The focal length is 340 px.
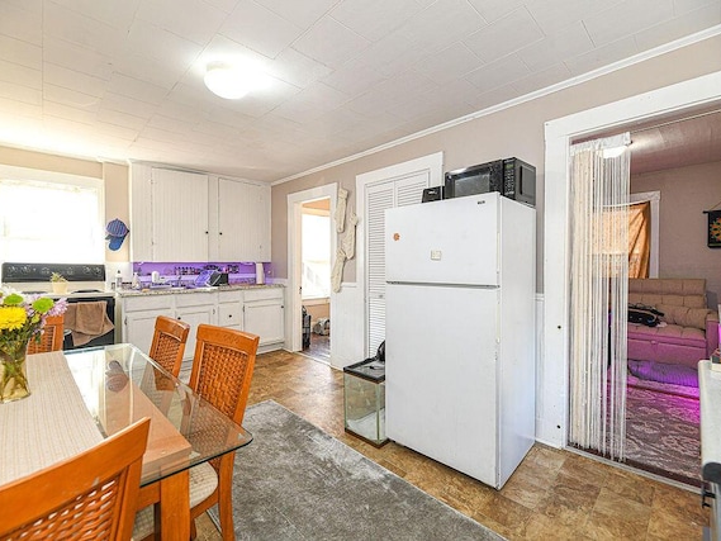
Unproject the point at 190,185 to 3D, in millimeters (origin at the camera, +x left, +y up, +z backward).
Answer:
(2202, 1099, -4407)

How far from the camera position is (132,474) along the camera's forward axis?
69 cm

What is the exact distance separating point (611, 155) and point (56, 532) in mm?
2973

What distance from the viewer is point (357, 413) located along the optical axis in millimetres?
2725

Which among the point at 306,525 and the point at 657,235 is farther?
the point at 657,235

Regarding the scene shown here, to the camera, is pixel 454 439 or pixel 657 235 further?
pixel 657 235

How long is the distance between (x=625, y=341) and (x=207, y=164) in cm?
445

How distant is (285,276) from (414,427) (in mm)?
3219

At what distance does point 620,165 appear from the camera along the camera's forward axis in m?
2.23

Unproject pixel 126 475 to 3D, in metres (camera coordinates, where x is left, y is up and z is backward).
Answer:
(0.47, -0.42, -0.69)

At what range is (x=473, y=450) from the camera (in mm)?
2045

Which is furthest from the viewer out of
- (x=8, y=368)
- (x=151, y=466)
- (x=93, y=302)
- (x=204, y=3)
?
(x=93, y=302)

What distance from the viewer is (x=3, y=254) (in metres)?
3.46

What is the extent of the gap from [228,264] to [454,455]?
410 centimetres

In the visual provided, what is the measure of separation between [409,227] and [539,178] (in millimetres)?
1018

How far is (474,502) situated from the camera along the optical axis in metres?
1.89

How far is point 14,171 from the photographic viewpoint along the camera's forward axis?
347 cm

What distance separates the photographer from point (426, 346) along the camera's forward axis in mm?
2268

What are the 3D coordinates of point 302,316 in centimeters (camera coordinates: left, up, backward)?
(88, -68, -513)

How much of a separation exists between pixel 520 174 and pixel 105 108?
310 centimetres

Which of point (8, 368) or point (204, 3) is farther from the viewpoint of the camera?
point (204, 3)

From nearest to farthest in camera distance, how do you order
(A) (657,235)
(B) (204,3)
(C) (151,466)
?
(C) (151,466)
(B) (204,3)
(A) (657,235)

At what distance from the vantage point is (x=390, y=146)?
3535mm
